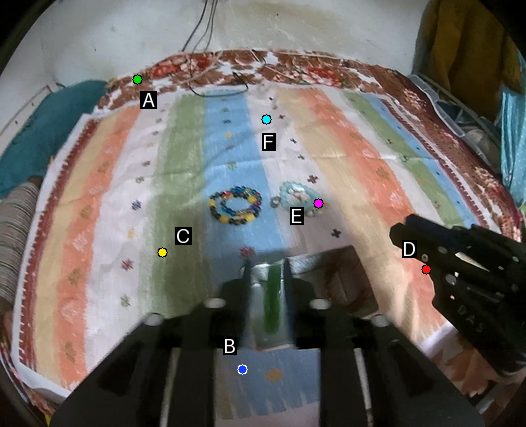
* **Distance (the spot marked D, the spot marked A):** 111.0cm
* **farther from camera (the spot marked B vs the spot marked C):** The spot marked C
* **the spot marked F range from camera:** 46.3cm
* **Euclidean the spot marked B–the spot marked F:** 50.3cm
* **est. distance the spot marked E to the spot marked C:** 25.9cm
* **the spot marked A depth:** 57.2cm
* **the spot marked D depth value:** 27.2cm
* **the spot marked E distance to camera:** 33.1cm
